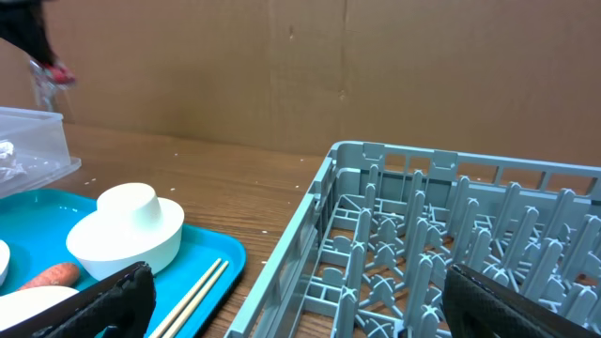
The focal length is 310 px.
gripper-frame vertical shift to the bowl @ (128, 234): 12.5 centimetres down
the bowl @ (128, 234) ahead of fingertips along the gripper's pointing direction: 18.8 centimetres
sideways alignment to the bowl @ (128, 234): 18.0 centimetres left
